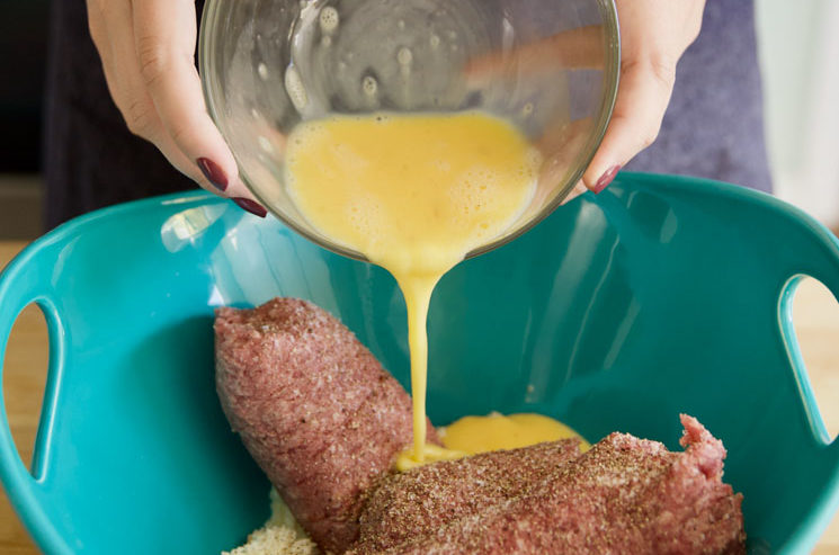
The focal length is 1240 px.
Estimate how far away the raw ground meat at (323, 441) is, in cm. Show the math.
Edge pixels: (216, 310), (359, 515)
Actual span ~ 10.6 cm
Span in pixels = sqrt((359 - 216)**2 + (515 - 310)**2) = 250 px
Distance = focal length * actual span / span in pixels = 1240 * 10.6 / 250 = 52.6 cm
